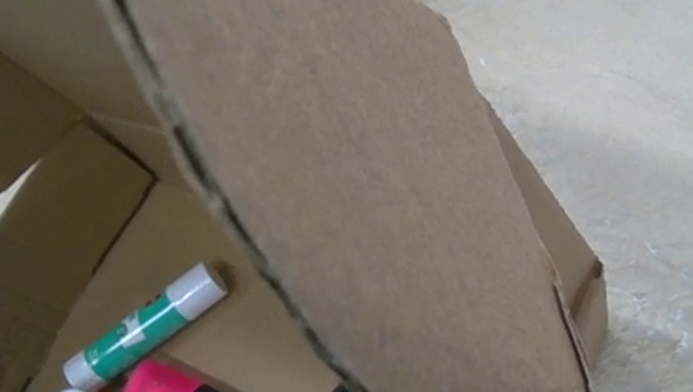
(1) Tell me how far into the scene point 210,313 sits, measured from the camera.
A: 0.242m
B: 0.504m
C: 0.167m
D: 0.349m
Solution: D
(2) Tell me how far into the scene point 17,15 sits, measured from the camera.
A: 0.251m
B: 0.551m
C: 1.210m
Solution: A
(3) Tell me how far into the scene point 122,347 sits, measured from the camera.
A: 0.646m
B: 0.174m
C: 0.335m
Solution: C
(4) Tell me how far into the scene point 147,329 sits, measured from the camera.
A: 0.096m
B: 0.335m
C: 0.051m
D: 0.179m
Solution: B
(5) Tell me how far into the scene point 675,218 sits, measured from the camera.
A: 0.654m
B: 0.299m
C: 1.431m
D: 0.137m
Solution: B
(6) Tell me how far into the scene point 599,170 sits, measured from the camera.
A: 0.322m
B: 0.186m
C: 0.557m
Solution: A
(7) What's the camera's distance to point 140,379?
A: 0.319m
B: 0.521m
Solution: A
